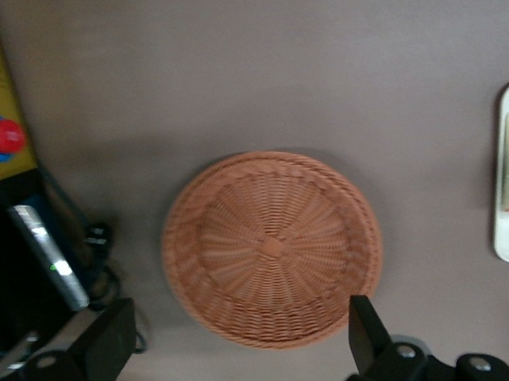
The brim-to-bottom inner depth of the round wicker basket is 1.7 inches.
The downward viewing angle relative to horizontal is 71°.
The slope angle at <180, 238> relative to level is 58°.
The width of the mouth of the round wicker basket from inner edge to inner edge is 10.7 inches.
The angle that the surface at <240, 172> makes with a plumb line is 38°.
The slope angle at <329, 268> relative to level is 3°.
